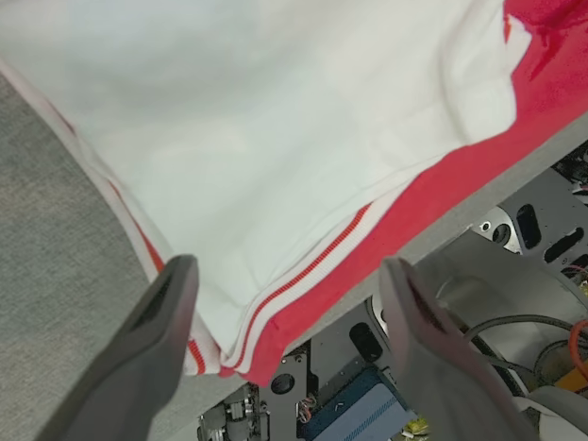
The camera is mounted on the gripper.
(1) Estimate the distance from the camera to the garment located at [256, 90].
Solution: 13.7 cm.
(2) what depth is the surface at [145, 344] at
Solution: About 7.8 cm from the camera.
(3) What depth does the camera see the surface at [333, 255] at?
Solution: 17.7 cm, roughly.
